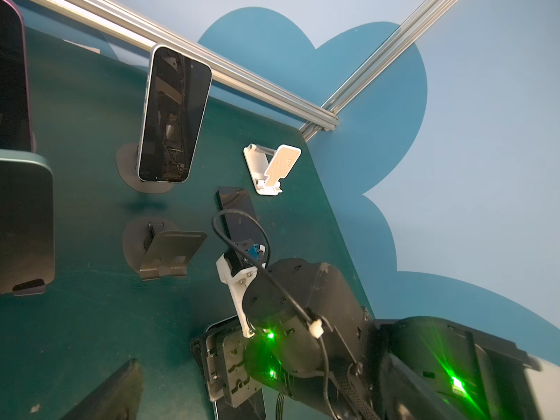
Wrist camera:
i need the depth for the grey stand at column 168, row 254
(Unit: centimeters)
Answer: about 25.3 cm
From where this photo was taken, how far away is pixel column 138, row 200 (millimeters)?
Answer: about 315 mm
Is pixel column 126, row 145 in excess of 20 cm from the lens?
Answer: yes
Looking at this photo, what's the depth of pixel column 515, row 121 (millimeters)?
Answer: about 492 mm
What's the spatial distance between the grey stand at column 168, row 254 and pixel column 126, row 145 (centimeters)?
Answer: about 18.8 cm
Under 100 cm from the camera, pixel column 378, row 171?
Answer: yes
